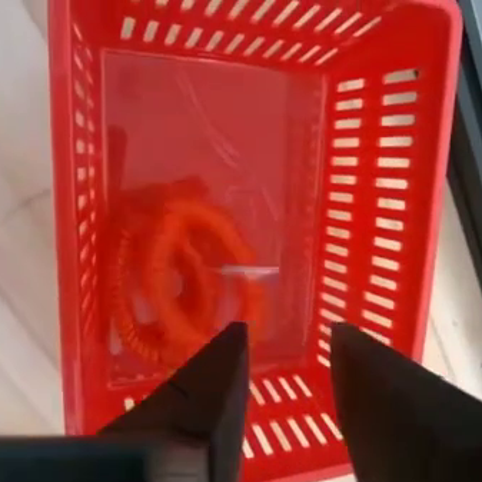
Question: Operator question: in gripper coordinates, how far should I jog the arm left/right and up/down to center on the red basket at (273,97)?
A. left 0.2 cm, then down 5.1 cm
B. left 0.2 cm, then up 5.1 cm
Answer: B. left 0.2 cm, then up 5.1 cm

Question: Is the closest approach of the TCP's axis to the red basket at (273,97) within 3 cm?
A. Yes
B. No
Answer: B. No

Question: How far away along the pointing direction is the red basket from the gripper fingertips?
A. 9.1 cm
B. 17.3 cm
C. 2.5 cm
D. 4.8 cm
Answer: A. 9.1 cm

